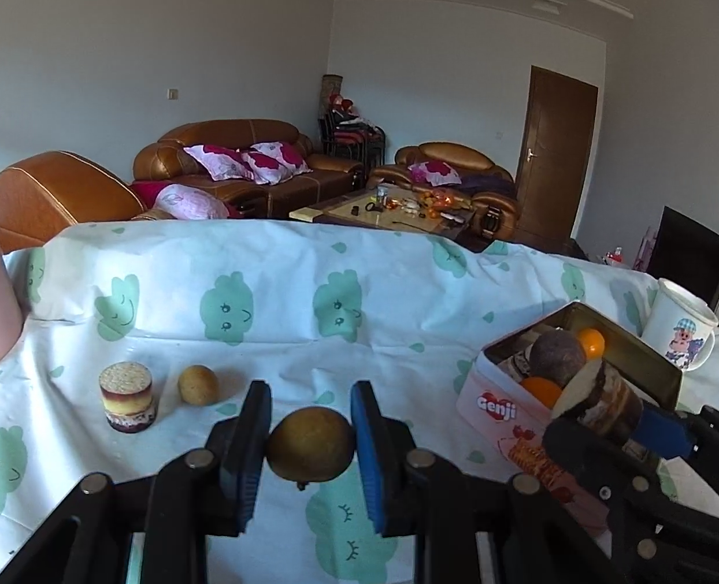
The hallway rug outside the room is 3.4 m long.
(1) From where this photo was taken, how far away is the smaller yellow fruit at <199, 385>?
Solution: 7.4 in
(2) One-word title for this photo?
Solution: Gripping
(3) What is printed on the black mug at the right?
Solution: The mug is white, not black, and it has a cartoon character in a blue hat on it.
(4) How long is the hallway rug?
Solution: 3.4 m long
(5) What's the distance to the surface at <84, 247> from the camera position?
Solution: 9.5 in
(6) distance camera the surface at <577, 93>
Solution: 126.4 in
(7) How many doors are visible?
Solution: There is one door visible.
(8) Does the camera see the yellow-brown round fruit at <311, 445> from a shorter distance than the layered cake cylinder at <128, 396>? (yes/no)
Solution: yes
